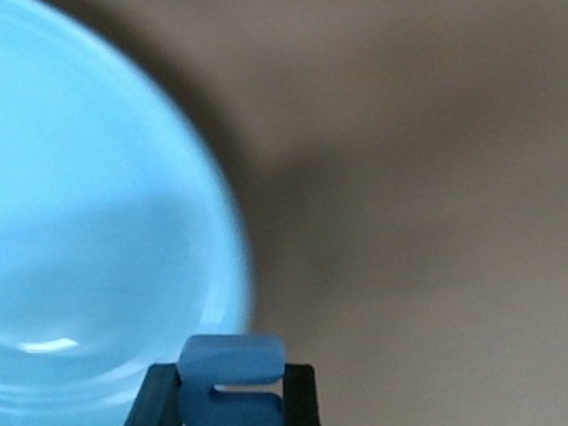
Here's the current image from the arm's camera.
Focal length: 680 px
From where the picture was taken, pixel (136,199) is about 22.1 centimeters away.
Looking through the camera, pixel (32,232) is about 23.3 centimeters away.
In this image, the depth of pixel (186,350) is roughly 15.0 centimeters.
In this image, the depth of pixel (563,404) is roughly 26.2 centimeters.
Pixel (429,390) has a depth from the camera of 26.4 centimeters.
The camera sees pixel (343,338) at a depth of 25.4 centimeters.
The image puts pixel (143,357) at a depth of 25.1 centimeters.
